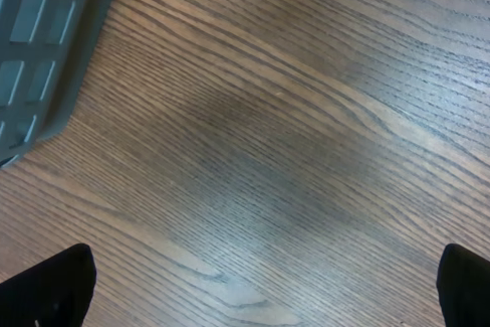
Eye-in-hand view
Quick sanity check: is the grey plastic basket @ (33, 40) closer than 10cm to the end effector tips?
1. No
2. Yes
1
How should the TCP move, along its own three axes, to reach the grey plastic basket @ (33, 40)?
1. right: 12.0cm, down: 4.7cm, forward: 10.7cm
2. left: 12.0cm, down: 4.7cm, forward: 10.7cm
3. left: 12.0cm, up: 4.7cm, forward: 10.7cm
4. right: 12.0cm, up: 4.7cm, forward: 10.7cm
3
